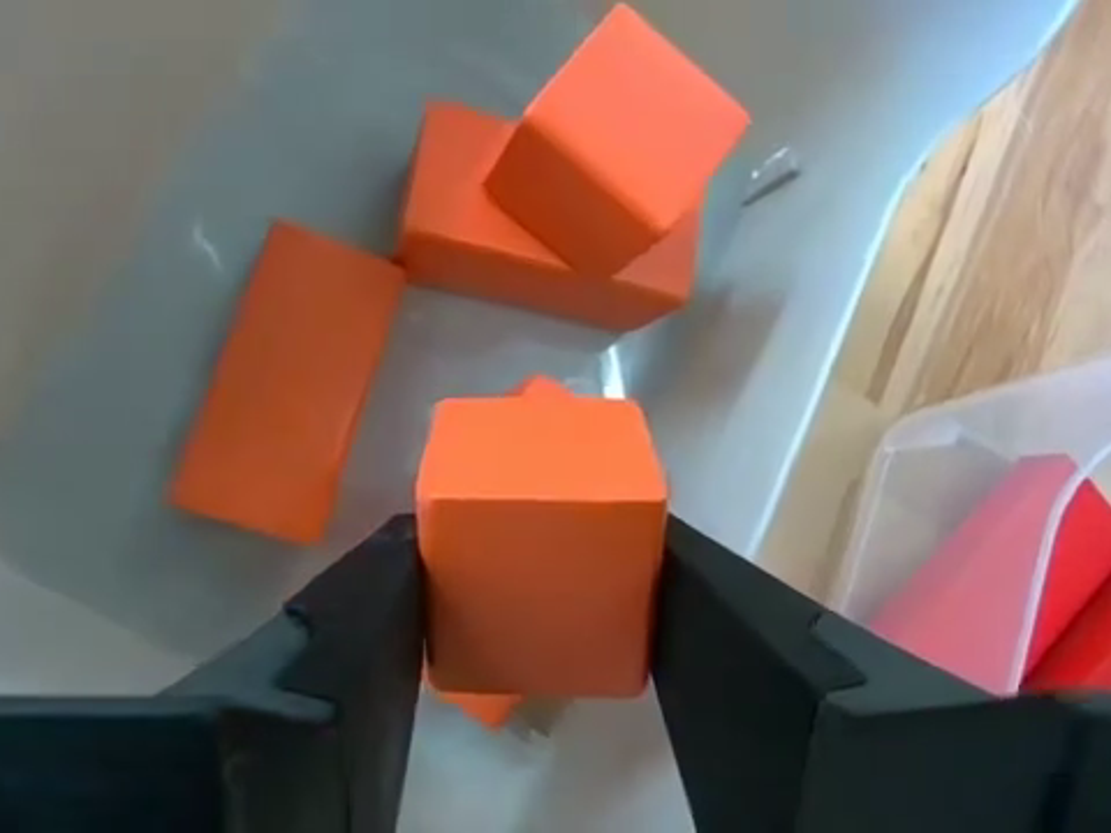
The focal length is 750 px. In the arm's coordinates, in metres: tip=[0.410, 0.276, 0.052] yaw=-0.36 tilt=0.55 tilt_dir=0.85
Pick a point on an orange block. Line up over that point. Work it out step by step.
Orange block: at (540, 565)
Spot straight below the gripper: (537, 554)
Error right in the picture ≈ -0.006 m
Error up in the picture ≈ -0.001 m
Picture right, in the arm's axes = (cos(yaw), sin(yaw)) = (cos(-0.36), sin(-0.36)) = (0.936, -0.352)
Picture up, in the arm's axes = (-sin(yaw), cos(yaw)) = (0.352, 0.936)
Move = error right × picture right + error up × picture up = -0.006 × (0.936, -0.352) + (-0.001) × (0.352, 0.936) = (-0.006, 0.001) m
Goal = tip + move = (0.410, 0.276) + (-0.006, 0.001) = (0.404, 0.277) m
Distance to move = √((-0.006)² + 0.001²) = 0.006 m
Already lined up (within 0.02 m)? 0.006 < 0.02, so yes
